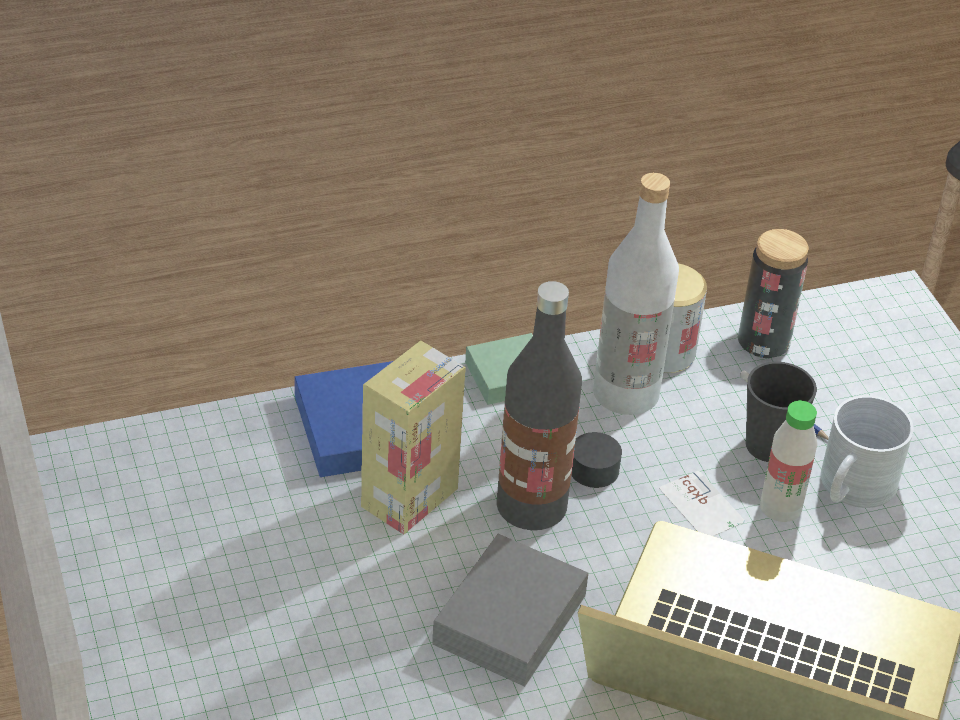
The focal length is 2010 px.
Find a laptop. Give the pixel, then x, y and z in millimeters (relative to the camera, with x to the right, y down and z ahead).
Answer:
(769,630), at (291, 272, 2023)

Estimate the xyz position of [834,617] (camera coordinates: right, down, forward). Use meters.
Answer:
(0.360, 0.261, 2.042)

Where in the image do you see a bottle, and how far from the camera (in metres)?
(540,420), 2.014 metres

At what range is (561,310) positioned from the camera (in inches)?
76.69

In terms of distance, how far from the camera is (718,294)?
3716 millimetres

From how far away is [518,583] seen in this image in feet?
6.63

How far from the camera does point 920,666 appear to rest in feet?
6.56

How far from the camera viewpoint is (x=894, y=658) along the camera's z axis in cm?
200.6

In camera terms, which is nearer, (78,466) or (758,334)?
(78,466)

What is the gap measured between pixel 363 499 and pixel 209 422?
0.699ft

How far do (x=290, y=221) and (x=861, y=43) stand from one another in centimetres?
137.0

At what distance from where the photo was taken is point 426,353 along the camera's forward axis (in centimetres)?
205.1

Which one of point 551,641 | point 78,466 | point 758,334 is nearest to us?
point 551,641

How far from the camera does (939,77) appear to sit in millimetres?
4273

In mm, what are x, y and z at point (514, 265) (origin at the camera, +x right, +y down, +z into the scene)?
(64, -176, 3747)

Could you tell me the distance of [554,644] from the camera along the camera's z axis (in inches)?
79.24

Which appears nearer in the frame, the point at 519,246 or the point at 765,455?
the point at 765,455

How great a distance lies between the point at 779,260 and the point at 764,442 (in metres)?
0.21

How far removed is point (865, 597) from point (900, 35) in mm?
2561
